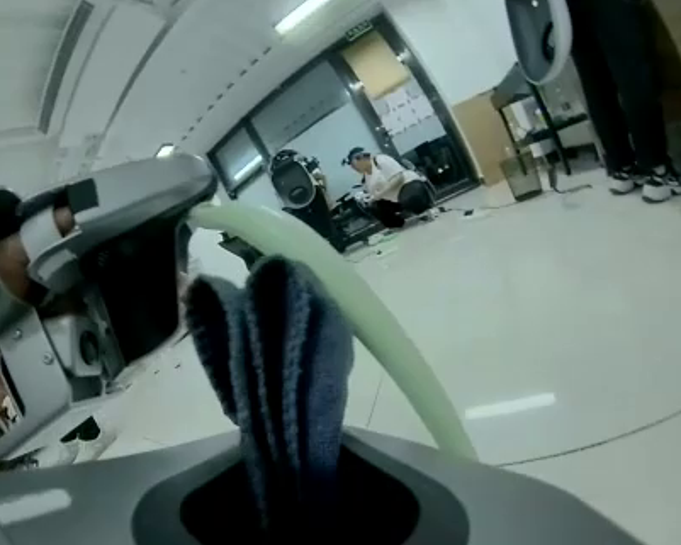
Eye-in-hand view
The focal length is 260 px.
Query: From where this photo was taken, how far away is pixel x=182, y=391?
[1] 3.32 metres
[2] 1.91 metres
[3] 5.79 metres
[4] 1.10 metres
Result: [4] 1.10 metres
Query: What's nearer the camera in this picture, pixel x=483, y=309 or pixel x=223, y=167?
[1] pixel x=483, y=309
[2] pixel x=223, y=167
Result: [1] pixel x=483, y=309
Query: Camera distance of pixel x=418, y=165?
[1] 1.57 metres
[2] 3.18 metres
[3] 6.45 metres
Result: [2] 3.18 metres
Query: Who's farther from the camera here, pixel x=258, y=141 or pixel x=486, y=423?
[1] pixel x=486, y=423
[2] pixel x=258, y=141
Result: [2] pixel x=258, y=141
